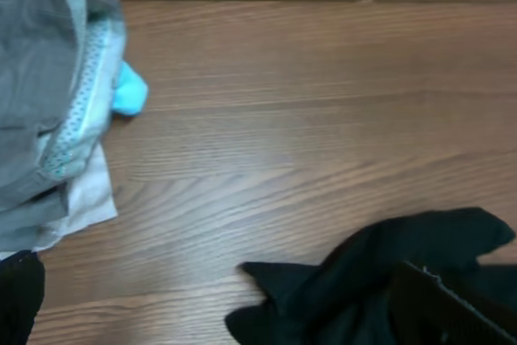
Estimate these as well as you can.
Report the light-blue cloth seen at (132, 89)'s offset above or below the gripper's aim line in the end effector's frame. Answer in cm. Down by 5.9 cm.
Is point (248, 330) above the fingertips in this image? No.
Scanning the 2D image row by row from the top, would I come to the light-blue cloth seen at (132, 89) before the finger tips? Yes.
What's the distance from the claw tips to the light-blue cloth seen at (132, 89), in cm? About 34.7 cm.
